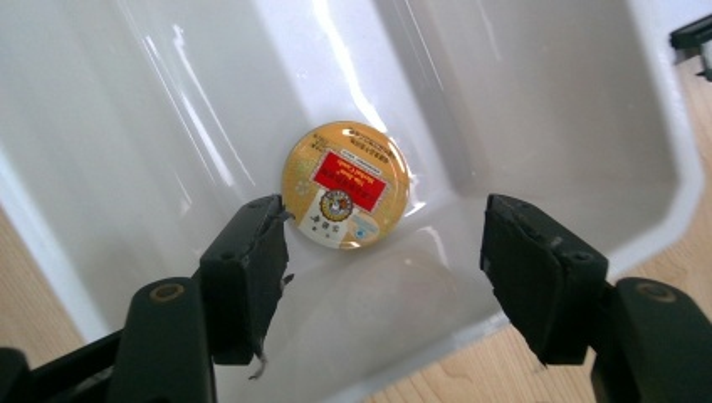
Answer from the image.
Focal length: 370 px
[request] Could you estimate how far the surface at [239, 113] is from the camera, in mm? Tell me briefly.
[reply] The camera is separated from the surface at [239, 113] by 211 mm.
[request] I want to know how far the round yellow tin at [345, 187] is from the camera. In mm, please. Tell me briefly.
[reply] The estimated depth of the round yellow tin at [345, 187] from the camera is 208 mm.
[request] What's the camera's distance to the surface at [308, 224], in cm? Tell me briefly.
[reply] The camera is separated from the surface at [308, 224] by 21.0 cm.
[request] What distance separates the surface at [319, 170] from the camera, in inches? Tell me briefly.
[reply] The z-distance from the camera to the surface at [319, 170] is 8.1 in.
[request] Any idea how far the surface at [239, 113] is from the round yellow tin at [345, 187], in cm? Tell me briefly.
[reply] From the surface at [239, 113] to the round yellow tin at [345, 187] it is 7.5 cm.
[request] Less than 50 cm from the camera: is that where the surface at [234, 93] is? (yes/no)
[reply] yes
